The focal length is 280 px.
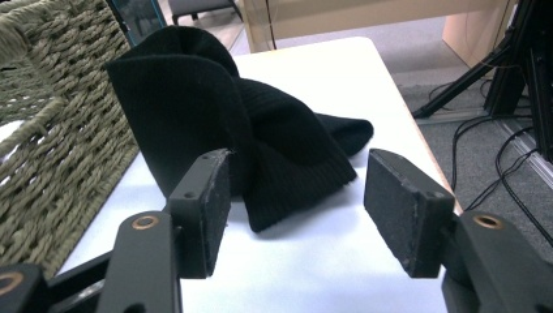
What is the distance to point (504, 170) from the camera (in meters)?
0.960

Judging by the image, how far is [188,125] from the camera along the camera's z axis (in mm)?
156

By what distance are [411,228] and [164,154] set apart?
0.137m

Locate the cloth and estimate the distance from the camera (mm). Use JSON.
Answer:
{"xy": [261, 137], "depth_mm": 162}

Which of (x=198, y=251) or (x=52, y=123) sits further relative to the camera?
(x=52, y=123)

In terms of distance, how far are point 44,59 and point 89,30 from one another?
0.151 ft

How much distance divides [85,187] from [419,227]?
203 millimetres

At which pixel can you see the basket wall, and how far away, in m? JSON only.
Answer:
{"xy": [46, 131], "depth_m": 0.165}

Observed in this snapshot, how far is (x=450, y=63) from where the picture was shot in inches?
61.13

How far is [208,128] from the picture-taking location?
155mm

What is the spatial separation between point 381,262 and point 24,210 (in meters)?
0.190

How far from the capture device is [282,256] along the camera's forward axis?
0.485 feet

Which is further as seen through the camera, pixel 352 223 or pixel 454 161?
pixel 454 161

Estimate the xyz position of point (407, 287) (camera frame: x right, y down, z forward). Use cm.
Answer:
(5.8, 5.8, 12.5)

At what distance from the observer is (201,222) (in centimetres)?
7.2

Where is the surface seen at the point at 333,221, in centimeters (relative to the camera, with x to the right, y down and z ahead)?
(3.2, 3.6, 15.7)

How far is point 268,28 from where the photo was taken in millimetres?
1392

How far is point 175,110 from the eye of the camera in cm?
15.2

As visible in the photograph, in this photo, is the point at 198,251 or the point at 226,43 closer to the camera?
the point at 198,251
